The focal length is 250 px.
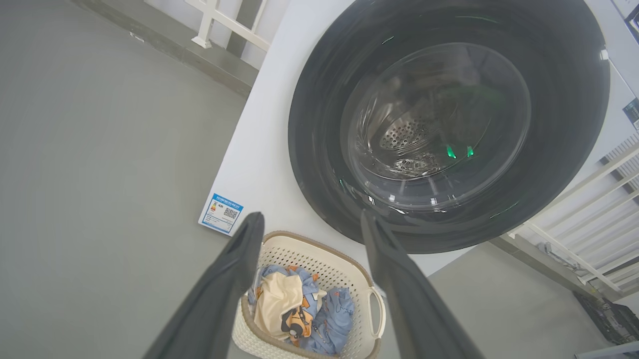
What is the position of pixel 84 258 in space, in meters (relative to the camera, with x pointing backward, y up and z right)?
(-0.422, -0.147, -0.415)

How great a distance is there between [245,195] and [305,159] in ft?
0.556

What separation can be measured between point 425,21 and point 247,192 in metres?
0.412

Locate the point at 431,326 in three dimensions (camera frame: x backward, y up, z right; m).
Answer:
(-0.063, -0.039, 0.029)

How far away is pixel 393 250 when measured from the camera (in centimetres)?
8.7

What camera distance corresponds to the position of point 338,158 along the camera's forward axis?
1.447 ft

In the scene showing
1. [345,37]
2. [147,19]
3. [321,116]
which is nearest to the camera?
[345,37]

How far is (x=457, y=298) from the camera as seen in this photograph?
0.947m

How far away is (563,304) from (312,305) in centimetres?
189.5

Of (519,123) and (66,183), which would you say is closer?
(519,123)

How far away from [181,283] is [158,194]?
0.229 meters

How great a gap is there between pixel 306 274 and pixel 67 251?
1.474ft

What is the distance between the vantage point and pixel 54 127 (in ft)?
1.806

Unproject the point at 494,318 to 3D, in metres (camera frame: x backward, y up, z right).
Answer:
(-0.983, -0.587, 0.717)

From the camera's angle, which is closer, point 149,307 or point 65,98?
point 149,307

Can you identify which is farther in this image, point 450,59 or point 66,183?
point 66,183

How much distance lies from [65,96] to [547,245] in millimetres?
2532

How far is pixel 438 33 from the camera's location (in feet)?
1.080

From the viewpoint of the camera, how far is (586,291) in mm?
1620

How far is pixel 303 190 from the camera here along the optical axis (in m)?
0.458

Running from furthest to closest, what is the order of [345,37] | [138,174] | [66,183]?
[138,174] → [66,183] → [345,37]

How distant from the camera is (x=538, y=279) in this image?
59.43 inches

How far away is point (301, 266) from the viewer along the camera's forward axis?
23.42 inches
